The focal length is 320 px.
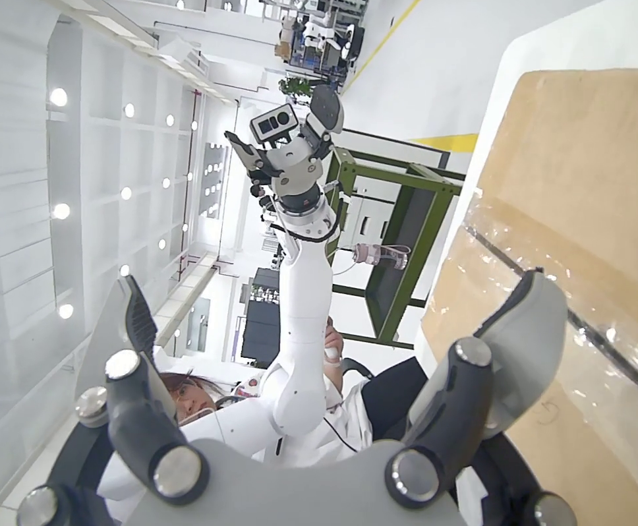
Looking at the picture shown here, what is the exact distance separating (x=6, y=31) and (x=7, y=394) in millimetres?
4577

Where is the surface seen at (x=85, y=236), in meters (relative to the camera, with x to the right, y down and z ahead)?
(-3.804, -0.421, 4.870)

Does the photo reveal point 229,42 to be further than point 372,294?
Yes

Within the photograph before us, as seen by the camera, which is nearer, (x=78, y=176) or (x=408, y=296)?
(x=408, y=296)

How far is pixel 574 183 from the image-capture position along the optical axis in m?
0.164

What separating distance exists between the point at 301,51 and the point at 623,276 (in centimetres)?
639.7

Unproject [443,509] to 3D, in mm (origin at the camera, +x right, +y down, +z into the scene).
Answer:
(22, 44, 56)

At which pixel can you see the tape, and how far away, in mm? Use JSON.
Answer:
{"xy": [558, 264], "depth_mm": 171}

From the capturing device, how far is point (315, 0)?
4.791 meters

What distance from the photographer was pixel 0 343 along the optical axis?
3773 mm

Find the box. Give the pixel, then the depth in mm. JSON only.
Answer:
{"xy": [624, 184], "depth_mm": 137}

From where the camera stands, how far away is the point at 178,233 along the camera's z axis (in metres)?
7.206

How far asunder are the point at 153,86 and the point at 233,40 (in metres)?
1.816

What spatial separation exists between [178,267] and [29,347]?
3213 millimetres

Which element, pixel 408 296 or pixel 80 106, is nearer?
pixel 408 296

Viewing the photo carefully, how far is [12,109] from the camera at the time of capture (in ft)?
11.400

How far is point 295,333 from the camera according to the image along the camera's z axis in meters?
0.524

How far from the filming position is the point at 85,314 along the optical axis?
5.122 metres

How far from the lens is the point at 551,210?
17.9 centimetres
